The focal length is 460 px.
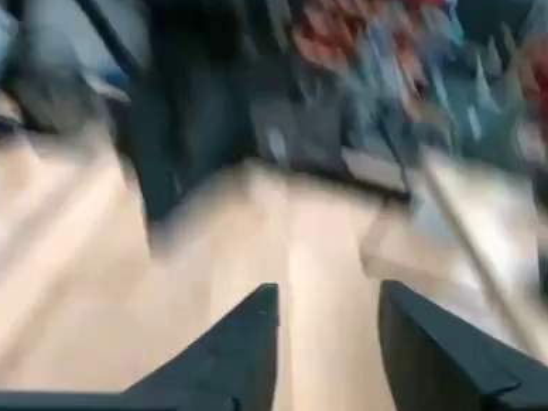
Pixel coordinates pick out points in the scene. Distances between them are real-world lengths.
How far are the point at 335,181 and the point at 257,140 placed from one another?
51.3cm

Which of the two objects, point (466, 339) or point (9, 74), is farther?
point (9, 74)

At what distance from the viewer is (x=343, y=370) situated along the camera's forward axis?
14.73 inches

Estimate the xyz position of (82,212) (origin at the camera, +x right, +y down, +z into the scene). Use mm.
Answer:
(-193, 8, 461)

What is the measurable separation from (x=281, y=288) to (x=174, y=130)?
26.1 centimetres

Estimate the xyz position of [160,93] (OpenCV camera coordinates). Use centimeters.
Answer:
(-5.7, -5.5, 23.0)

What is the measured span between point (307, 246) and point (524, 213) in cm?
23.5

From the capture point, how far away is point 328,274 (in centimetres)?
50.2

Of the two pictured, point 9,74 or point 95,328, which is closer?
point 95,328

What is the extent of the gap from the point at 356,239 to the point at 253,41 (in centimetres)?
41.5

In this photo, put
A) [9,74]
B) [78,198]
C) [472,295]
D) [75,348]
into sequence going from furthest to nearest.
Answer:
[9,74] > [472,295] > [78,198] > [75,348]

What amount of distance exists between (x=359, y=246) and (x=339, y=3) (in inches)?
74.45

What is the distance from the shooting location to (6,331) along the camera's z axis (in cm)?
30.8

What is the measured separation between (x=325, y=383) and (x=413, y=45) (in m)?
2.182

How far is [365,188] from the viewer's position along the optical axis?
0.740 m

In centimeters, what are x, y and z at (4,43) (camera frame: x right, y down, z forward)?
(-36.1, -21.8, 62.0)

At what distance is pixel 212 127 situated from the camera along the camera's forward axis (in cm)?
22.6

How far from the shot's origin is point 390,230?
65.9 cm

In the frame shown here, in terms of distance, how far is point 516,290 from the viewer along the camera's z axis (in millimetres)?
264

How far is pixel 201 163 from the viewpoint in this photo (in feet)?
0.718

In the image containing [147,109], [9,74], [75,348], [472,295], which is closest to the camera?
[147,109]

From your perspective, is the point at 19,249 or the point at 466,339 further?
the point at 19,249

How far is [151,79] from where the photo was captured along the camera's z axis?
22.8 cm
